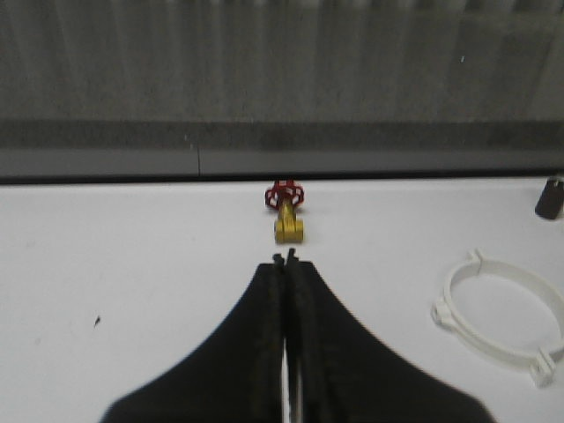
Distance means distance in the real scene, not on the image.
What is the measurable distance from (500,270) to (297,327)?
465mm

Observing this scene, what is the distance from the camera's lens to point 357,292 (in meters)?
0.460

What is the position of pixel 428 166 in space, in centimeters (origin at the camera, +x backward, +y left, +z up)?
(-64.5, -21.7, 3.7)

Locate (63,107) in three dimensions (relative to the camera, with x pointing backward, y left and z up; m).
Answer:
(-0.546, 0.274, 0.105)

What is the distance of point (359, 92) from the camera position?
56.9cm

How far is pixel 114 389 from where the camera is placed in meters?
0.359

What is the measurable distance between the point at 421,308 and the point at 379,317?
48 millimetres

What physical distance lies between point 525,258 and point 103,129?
546 mm

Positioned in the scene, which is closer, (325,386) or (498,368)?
(325,386)

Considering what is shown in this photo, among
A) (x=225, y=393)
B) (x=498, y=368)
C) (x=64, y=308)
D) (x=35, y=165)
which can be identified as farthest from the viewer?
(x=35, y=165)

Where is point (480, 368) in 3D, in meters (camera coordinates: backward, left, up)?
(-0.390, -0.177, -0.158)

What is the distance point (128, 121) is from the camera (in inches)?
22.08

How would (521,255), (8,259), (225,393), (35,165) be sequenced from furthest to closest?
(35,165)
(521,255)
(8,259)
(225,393)

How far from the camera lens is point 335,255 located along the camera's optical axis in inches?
19.96

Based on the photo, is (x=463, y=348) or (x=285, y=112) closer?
(x=463, y=348)

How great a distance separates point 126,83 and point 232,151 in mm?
159

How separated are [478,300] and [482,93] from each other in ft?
0.935

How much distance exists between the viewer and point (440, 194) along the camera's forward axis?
619mm

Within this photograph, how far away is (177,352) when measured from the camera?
15.34 inches

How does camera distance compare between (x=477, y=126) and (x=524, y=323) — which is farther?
(x=477, y=126)

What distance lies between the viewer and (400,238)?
53.7cm

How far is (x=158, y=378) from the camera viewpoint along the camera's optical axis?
0.215 feet
